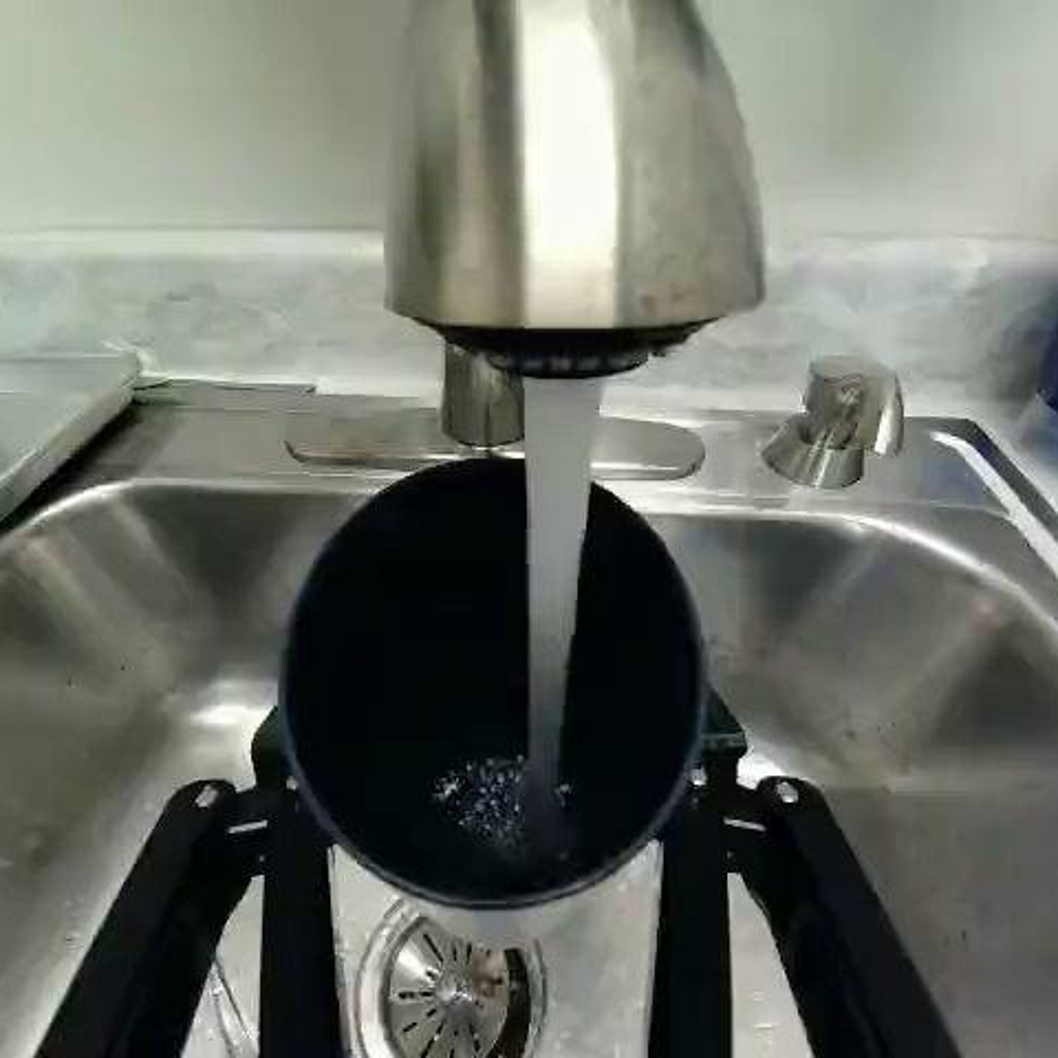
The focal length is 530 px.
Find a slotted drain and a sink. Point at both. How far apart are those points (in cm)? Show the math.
Slotted drain: at (446, 988), depth ~ 31.9 cm
Sink: at (54, 684), depth ~ 31.0 cm
Offset across the image ~ 29.9 cm
Depth offset = 31.9 - 31.0 = 0.9 cm
Straight-line distance = sqrt(offset across the image**2 + depth offset**2) = sqrt(29.9**2 + 0.9**2) = 29.9 cm
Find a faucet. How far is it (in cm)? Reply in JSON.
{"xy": [576, 177], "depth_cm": 5.9}
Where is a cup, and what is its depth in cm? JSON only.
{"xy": [406, 596], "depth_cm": 14.5}
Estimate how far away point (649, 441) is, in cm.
32.2
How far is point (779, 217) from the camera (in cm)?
31.8
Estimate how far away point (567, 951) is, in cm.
32.9
